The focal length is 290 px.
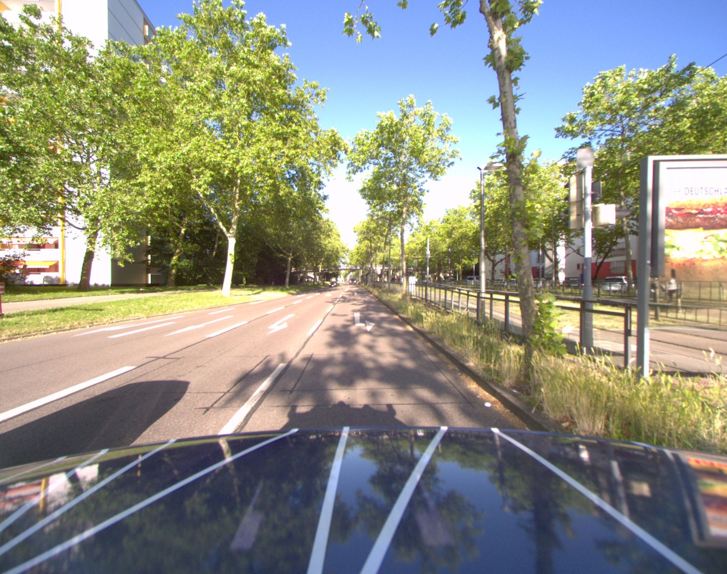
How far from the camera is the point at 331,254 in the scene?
59.7 meters

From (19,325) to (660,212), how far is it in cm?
1584

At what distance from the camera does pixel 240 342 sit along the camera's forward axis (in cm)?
811

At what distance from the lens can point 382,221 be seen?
88.2 ft

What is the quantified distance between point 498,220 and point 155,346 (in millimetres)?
32897

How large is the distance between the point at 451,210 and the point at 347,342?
3873 centimetres

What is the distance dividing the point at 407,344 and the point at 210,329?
289 inches

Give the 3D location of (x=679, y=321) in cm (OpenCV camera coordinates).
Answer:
(343, 38, 340)

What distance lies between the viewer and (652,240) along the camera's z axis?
11.1 feet

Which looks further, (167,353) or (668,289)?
(167,353)

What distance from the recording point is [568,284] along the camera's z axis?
20.3m

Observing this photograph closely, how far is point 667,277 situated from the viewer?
11.2ft

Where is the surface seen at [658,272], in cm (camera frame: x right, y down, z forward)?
(318, -16, 336)

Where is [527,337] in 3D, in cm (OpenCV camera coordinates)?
(232, 72, 431)

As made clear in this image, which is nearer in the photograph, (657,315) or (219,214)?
(657,315)

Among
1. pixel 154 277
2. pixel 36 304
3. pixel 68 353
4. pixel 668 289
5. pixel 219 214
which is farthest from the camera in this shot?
pixel 154 277

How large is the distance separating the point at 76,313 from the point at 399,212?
18.5 meters

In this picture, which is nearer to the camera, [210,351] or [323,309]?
[210,351]

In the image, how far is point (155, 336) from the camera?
9.04m

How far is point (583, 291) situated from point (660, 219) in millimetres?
2831

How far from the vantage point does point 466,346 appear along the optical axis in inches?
250

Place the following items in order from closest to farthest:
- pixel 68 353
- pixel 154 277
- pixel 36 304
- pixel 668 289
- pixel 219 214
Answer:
pixel 668 289, pixel 68 353, pixel 36 304, pixel 219 214, pixel 154 277

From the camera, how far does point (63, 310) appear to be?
11.6 metres
